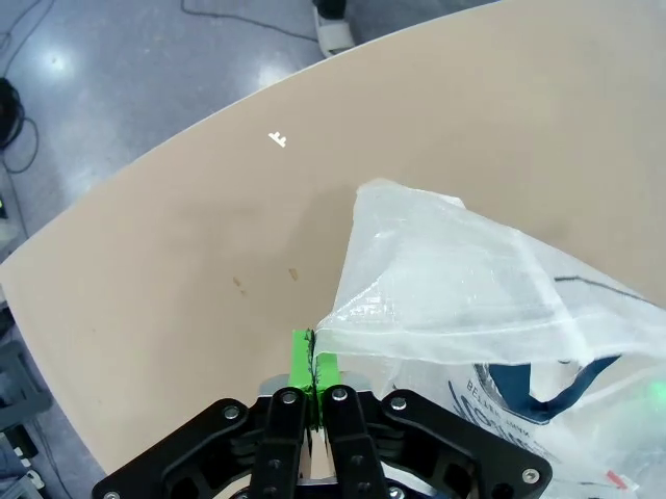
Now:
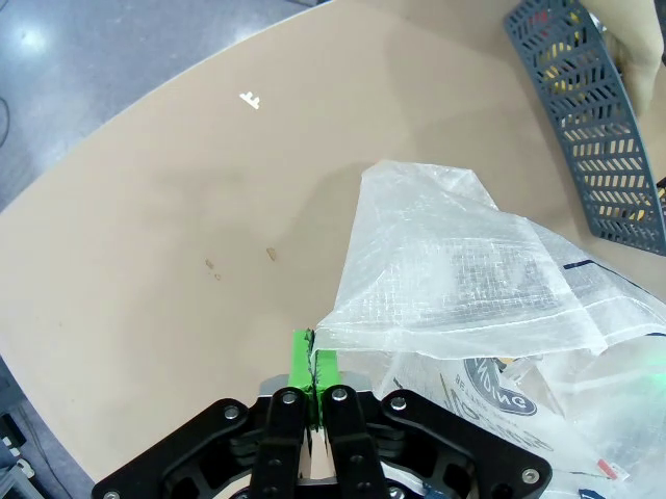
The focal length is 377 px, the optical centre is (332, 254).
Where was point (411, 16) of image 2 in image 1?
[417, 63]
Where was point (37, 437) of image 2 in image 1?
[50, 449]
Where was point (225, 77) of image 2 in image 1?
[253, 118]
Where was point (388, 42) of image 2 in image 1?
[397, 88]
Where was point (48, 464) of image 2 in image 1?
[58, 476]
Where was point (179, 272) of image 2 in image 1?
[208, 289]
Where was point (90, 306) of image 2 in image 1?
[124, 316]
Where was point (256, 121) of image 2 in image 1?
[281, 157]
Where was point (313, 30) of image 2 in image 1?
[331, 78]
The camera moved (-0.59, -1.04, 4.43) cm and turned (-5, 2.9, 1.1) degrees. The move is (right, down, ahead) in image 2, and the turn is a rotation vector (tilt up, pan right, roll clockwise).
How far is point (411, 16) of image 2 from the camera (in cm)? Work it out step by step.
In image 1: (417, 63)
Lens distortion: too large to triangulate
Estimated depth ≈ 30.9 cm
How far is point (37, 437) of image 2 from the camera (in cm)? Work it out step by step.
In image 1: (50, 449)
Lens distortion: too large to triangulate
Estimated depth ≈ 125.5 cm
